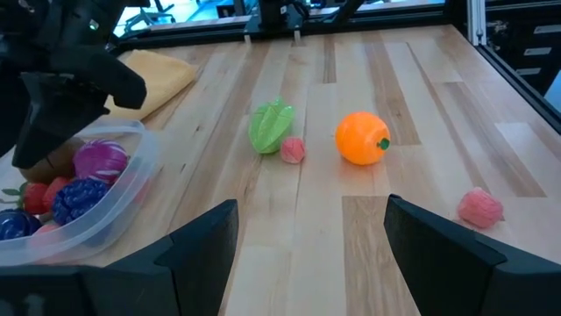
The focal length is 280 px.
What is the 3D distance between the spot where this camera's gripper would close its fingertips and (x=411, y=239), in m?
0.038

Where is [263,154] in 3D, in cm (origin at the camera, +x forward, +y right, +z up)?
(34.5, -2.4, 0.9)

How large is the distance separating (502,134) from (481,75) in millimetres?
147

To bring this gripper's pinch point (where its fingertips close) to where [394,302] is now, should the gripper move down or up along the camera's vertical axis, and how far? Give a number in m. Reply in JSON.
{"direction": "down", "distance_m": 0.084}

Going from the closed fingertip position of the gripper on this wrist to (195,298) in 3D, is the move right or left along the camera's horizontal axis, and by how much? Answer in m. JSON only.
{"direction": "left", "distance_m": 0.032}

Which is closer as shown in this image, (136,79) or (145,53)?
(136,79)

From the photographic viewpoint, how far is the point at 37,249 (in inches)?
8.63

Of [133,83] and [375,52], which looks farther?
[375,52]

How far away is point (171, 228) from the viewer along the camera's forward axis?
277 millimetres

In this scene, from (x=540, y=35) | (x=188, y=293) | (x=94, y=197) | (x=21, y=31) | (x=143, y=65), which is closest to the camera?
(x=188, y=293)

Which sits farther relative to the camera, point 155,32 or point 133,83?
point 155,32

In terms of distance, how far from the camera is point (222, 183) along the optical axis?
31.6 centimetres

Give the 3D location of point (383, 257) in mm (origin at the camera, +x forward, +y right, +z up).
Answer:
(232, 82, -79)

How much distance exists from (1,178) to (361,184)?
0.455 m

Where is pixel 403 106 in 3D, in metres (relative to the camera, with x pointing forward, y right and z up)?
(0.384, 0.163, 0.074)

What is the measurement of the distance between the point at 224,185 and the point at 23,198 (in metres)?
0.202

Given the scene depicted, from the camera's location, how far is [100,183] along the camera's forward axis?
0.267 metres

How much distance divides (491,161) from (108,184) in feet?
1.282

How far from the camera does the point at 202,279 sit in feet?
0.237

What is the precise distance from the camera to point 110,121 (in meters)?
0.340

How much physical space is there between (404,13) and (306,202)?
524mm

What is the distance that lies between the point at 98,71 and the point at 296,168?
202mm

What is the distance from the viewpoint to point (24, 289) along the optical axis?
0.036 m

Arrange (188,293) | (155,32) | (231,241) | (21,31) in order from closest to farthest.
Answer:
(188,293), (231,241), (21,31), (155,32)

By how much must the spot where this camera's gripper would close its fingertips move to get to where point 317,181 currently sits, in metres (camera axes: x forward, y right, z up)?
(0.193, 0.027, -0.002)

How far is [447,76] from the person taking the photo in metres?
0.428

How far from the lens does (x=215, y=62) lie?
569 mm
